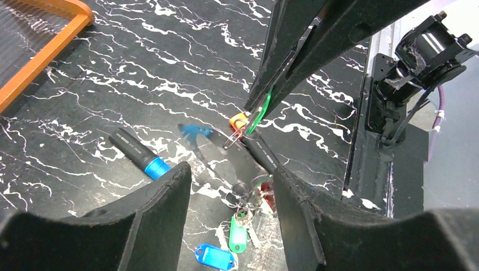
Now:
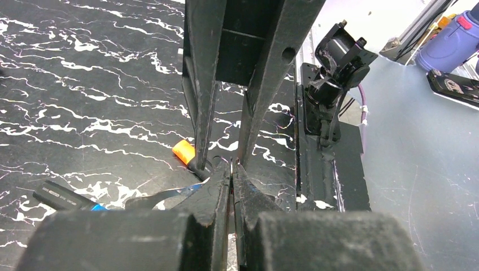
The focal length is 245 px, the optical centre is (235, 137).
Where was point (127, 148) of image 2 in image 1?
[188, 112]
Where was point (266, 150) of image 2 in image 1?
[321, 138]
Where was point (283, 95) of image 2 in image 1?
[349, 85]
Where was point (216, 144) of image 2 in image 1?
[271, 123]
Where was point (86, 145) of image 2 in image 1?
[154, 103]
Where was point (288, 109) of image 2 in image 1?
[351, 101]
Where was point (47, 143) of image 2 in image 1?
[123, 96]
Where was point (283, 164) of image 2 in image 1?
[336, 155]
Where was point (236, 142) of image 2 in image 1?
[292, 124]
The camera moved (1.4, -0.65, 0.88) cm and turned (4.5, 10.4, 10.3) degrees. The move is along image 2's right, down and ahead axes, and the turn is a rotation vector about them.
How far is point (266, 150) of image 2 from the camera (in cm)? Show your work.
Same point in image 1: (321, 138)
Lens distortion: small
Without the rotation = (321, 138) rotated by (-4.5, -10.4, -10.3) degrees = (274, 146)
Disparity in x = 274 - 266 = 8 px, too small to triangulate
Depth ~ 40.6 cm
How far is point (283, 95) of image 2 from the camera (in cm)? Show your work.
Same point in image 1: (349, 85)
Lens distortion: small
Without the rotation = (349, 85) rotated by (-4.5, -10.4, -10.3) degrees = (289, 93)
Disparity in x = 289 - 283 = 6 px, too small to triangulate
Depth ~ 49.0 cm
